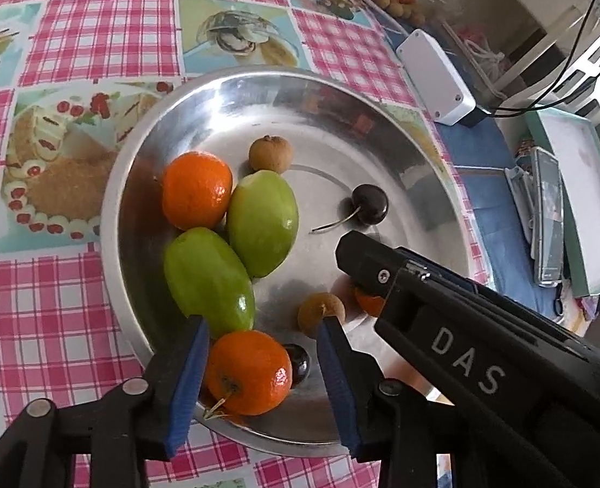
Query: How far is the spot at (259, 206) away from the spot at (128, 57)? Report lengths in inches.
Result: About 6.4 in apart.
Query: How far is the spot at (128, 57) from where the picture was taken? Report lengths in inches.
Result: 7.6 in.
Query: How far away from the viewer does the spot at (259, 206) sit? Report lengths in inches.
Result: Roughly 6.3 in.
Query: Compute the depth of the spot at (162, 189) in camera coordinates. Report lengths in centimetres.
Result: 16.5 cm.
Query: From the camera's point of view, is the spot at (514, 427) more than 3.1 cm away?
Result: Yes.
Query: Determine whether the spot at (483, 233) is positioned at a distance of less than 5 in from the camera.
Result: No.
